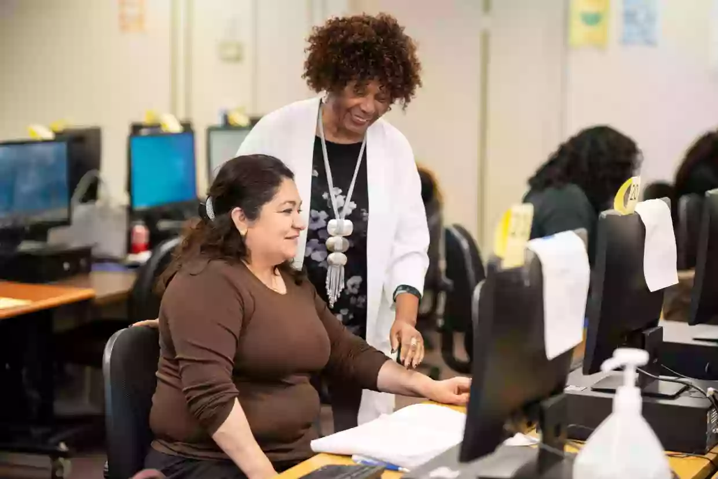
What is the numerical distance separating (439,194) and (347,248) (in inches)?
86.5

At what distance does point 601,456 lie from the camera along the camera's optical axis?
148cm

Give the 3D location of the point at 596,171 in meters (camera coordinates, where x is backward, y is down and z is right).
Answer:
(-3.81, -0.25, 0.86)

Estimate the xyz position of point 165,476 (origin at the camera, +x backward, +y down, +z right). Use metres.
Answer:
(-1.97, 0.45, -0.36)

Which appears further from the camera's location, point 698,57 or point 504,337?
point 698,57

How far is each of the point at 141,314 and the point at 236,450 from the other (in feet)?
5.53

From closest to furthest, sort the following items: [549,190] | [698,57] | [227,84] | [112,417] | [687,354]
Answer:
1. [112,417]
2. [687,354]
3. [549,190]
4. [698,57]
5. [227,84]

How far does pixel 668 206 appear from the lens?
2.11 meters

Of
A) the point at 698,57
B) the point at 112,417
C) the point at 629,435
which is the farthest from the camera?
the point at 698,57

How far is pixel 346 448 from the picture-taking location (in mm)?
1857

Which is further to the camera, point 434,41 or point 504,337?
point 434,41

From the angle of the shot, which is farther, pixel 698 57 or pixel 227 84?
pixel 227 84

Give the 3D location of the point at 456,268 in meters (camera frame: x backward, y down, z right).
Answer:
(-3.87, 0.11, 0.36)

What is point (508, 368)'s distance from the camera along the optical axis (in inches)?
59.1

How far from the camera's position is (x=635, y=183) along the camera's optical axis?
6.45 ft

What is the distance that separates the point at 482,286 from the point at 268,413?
0.74 meters

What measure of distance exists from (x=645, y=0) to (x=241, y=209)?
405 cm

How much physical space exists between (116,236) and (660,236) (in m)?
2.91

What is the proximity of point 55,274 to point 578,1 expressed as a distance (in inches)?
128

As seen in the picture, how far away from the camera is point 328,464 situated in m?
1.79

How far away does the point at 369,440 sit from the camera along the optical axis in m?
1.88

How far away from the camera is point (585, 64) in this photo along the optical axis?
568cm

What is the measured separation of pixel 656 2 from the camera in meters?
5.52
